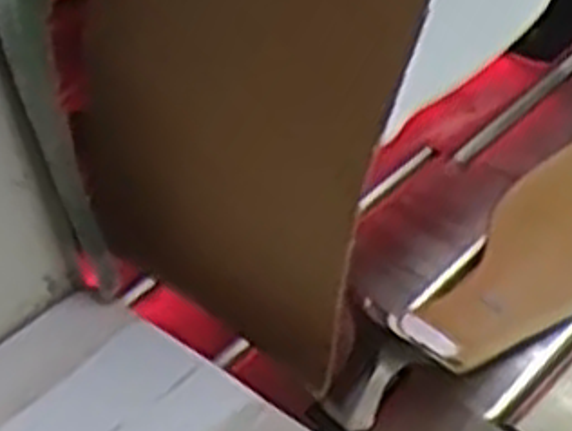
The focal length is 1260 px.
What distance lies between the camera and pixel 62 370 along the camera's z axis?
489 mm

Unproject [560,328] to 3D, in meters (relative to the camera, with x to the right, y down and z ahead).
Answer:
(0.121, 0.050, 0.552)

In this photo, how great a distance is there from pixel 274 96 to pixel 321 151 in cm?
2.5

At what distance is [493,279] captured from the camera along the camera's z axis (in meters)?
0.568

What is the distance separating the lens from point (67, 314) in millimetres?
506

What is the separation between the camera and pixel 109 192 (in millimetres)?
496

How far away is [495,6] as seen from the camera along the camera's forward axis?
479mm

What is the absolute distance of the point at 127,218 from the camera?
497mm

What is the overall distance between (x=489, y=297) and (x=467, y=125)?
154 millimetres

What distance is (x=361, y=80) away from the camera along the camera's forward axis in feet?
1.324

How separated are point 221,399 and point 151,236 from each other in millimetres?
70

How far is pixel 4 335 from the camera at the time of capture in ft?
1.646

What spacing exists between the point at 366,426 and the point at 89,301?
12.2 centimetres

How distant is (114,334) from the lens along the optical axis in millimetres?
496

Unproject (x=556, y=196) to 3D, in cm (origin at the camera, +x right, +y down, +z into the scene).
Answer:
(13.1, -0.9, 60.5)

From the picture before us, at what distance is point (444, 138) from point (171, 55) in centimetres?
26.0

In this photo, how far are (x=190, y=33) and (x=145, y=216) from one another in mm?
84

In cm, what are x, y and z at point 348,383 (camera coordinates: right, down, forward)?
(2.5, 6.7, 50.3)
